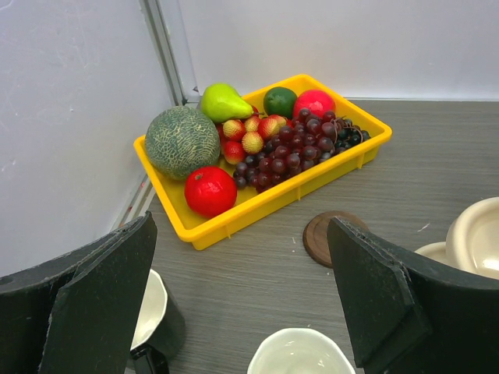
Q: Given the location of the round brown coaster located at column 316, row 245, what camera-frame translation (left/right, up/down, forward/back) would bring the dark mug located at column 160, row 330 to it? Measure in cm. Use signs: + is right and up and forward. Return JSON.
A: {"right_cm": 17.1, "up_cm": 5.2, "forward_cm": 13.7}
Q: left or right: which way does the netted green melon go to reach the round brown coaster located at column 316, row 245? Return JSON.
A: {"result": "right"}
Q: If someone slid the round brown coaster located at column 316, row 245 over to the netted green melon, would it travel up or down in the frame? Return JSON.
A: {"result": "up"}
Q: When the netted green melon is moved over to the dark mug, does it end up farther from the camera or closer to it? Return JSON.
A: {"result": "closer"}
